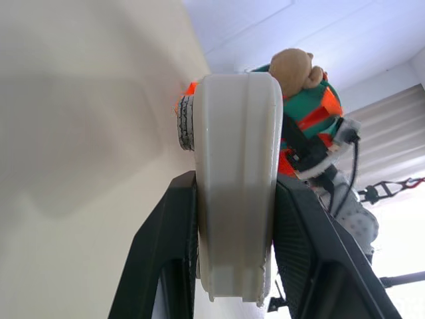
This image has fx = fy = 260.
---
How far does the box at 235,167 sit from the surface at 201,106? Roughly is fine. about 2 centimeters
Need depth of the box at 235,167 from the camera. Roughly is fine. about 8 centimeters
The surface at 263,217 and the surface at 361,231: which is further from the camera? the surface at 361,231
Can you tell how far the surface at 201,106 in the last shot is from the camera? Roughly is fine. about 8 centimeters
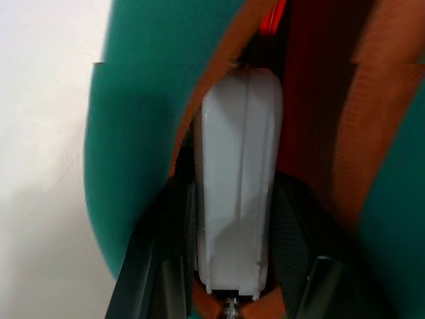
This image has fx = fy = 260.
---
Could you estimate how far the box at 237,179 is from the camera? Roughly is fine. about 8 centimeters
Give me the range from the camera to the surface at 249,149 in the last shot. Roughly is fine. about 7 centimeters
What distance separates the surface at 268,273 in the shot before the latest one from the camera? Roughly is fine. about 9 centimeters
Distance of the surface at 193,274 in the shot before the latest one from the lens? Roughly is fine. about 7 centimeters
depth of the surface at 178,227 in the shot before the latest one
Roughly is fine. about 6 centimeters
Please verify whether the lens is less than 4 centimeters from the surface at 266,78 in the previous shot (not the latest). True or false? false
